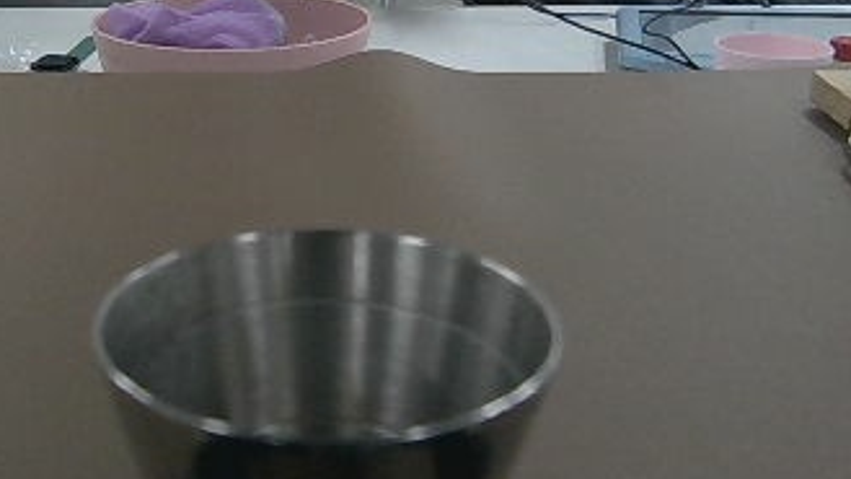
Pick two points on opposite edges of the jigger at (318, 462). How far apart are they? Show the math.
Physical span: about 3.5 cm
Edges: (138, 462), (508, 462)
Apparent span = 508 - 138 = 370 px
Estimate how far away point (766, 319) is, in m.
0.38
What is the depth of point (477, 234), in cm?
44.5
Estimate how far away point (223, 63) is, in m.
0.75
